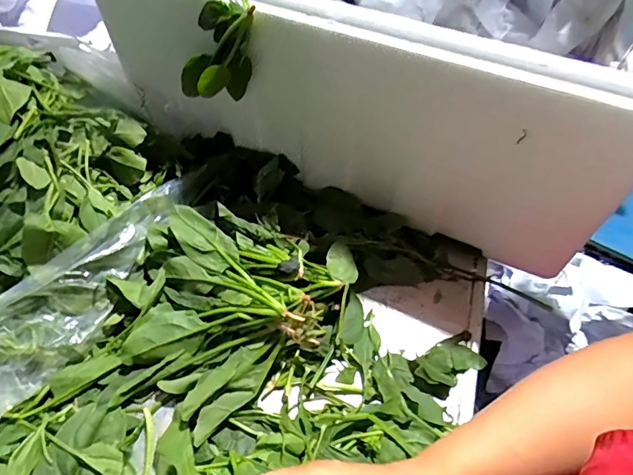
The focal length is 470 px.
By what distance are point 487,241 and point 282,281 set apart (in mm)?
244

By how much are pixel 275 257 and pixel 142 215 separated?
0.170 metres

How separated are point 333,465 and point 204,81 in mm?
379

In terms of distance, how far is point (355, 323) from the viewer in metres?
0.520

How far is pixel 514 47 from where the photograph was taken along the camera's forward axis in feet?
1.244

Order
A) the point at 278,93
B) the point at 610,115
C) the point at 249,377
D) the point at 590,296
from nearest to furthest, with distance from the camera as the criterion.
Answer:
1. the point at 610,115
2. the point at 249,377
3. the point at 278,93
4. the point at 590,296

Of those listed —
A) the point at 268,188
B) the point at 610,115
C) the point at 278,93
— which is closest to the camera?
the point at 610,115

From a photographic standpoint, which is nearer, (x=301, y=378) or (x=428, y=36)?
(x=428, y=36)

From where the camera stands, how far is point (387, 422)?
0.442m

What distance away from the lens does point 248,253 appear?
0.498m

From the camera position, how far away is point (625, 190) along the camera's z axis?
0.420 m

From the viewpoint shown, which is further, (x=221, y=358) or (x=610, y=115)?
(x=221, y=358)

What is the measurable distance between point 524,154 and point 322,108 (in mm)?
206

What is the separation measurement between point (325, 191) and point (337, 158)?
2.32 inches

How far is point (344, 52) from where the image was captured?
17.05 inches

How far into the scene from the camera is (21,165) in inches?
18.48

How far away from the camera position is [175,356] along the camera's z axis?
47.2 centimetres

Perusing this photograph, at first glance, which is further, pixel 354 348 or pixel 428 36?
pixel 354 348

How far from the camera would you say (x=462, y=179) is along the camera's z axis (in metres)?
0.504

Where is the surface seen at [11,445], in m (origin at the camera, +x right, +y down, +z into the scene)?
(-0.283, 0.193, 0.425)

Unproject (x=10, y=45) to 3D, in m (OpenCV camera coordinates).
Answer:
(-0.396, -0.248, 0.592)

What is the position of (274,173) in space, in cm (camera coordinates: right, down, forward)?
(-5.3, -7.9, 58.1)

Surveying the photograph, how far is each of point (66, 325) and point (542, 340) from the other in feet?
3.048
